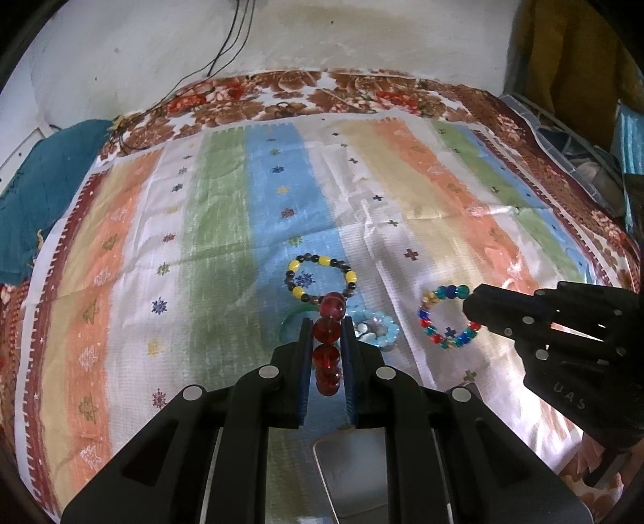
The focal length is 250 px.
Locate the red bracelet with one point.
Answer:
(327, 350)

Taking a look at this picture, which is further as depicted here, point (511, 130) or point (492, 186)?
point (511, 130)

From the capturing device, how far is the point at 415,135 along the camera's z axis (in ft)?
1.814

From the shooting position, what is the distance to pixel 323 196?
14.78 inches

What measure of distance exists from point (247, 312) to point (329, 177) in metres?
0.264

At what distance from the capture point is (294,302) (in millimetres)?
276

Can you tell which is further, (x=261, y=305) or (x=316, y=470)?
(x=261, y=305)

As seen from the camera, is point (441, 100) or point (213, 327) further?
point (441, 100)

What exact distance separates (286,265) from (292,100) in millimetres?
577

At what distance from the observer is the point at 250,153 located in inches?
17.50

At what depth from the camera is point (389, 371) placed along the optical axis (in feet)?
0.256

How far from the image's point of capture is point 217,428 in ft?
0.205

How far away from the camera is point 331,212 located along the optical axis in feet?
1.169

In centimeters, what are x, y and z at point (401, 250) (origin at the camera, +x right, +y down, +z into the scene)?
(10.0, -2.2, 31.9)

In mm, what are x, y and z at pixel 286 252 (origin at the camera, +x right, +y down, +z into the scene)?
(-51, -18, 313)

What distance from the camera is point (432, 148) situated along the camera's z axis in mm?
524

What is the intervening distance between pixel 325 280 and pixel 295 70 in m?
0.770

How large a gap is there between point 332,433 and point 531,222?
1.809 ft

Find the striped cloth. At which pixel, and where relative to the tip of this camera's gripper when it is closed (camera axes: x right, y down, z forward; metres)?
(226, 225), offset (-0.146, -0.094, 0.206)
